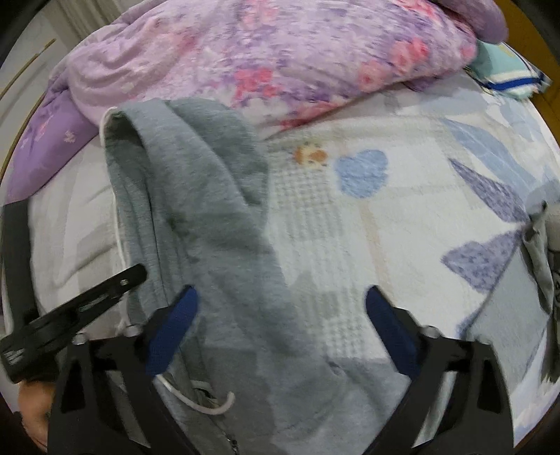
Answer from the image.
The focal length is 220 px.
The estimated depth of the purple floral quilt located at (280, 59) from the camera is 20 centimetres.
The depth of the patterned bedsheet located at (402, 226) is 19 centimetres.
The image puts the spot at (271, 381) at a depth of 16 centimetres.
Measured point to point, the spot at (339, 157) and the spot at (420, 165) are 10 centimetres apart.
